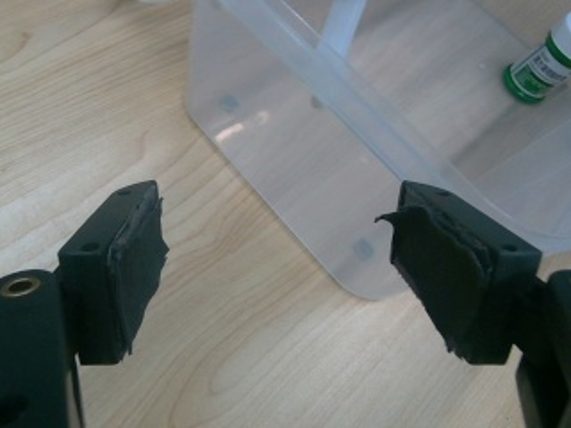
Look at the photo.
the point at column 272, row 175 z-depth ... 200 millimeters
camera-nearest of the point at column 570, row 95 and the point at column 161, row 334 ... The point at column 161, row 334
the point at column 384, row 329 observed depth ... 211 millimeters
